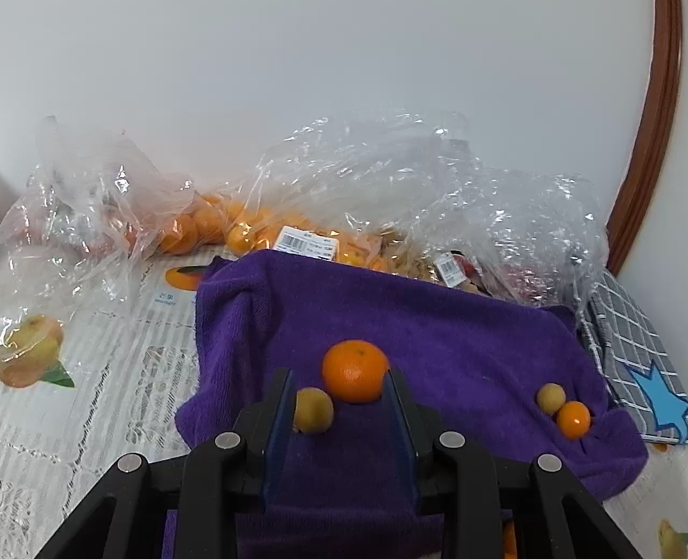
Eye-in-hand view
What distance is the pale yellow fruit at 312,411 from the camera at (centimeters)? The camera is 16.4 cm from the pale yellow fruit at 312,411.
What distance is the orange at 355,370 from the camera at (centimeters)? The camera is 18.8 cm from the orange at 355,370.
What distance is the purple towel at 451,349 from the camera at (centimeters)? The camera is 27.3 cm from the purple towel at 451,349.
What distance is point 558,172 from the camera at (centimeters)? The camera is 46.5 cm from point 558,172.
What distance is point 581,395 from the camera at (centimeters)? The camera is 24.5 cm from point 581,395.
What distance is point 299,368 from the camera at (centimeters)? The camera is 21.0 cm from point 299,368.
